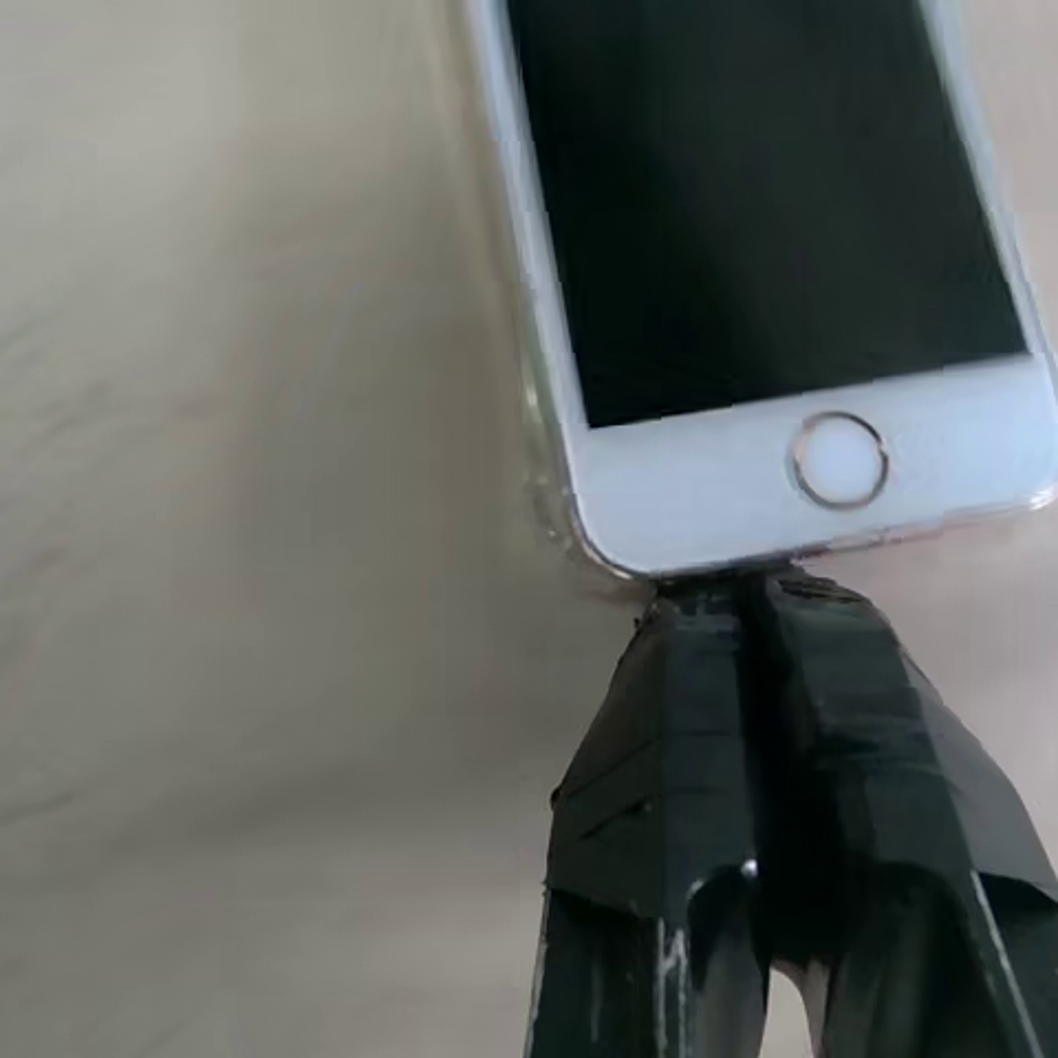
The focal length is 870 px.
The real width of the home button is roughly 1.1 cm.
